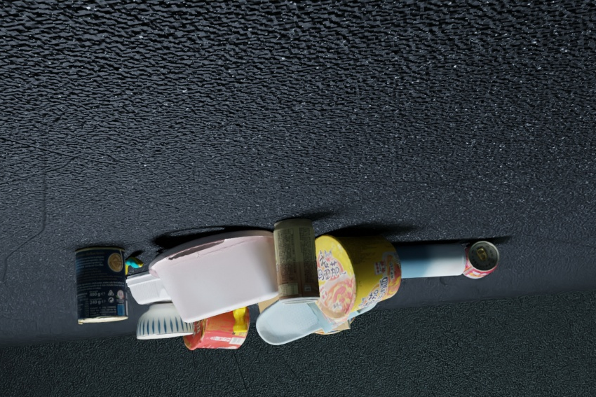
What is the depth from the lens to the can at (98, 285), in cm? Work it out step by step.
Edges: (101, 246), (101, 322)
Physical size across the view: about 11.7 cm
Size in pixels = 322 - 246 = 76 px
Focal length: about 640 px
Distance from the camera = focal length * physical size / size in pixels = 640 * 11.7 / 76 = 98.5 cm
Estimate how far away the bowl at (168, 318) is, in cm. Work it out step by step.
Edges: (136, 329), (193, 324)
Physical size across the view: about 11.9 cm
Size in pixels = sqrt((193 - 136)^2 + (329 - 324)^2) = 57 px
Distance from the camera = focal length * physical size / size in pixels = 640 * 11.9 / 57 = 133.6 cm
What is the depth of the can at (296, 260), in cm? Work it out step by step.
Edges: (293, 218), (299, 302)
Physical size across the view: about 12.0 cm
Size in pixels = sqrt((299 - 293)^2 + (302 - 218)^2) = 84 px
Distance from the camera = focal length * physical size / size in pixels = 640 * 12.0 / 84 = 91.4 cm
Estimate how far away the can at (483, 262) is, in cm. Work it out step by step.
Edges: (480, 240), (480, 278)
Physical size across the view: about 7.4 cm
Size in pixels = 278 - 240 = 38 px
Distance from the camera = focal length * physical size / size in pixels = 640 * 7.4 / 38 = 124.6 cm
